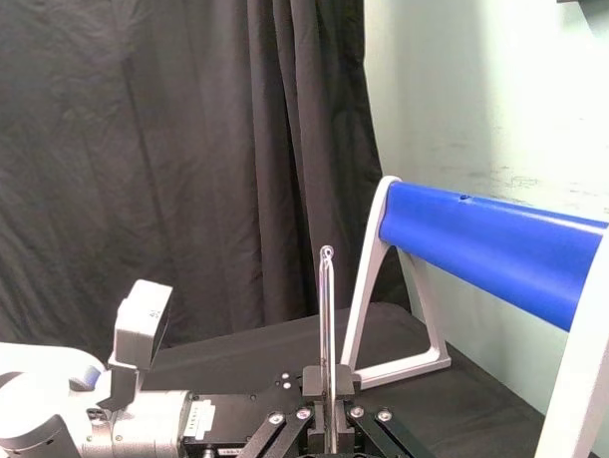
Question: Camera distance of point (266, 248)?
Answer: 102.6 centimeters.

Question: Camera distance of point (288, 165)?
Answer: 99.2 centimeters.

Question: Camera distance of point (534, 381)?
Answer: 81.5 centimeters.

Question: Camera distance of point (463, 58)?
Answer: 85.1 centimeters.

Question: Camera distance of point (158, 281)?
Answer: 119.8 centimeters.

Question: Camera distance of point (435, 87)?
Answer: 96.4 centimeters.

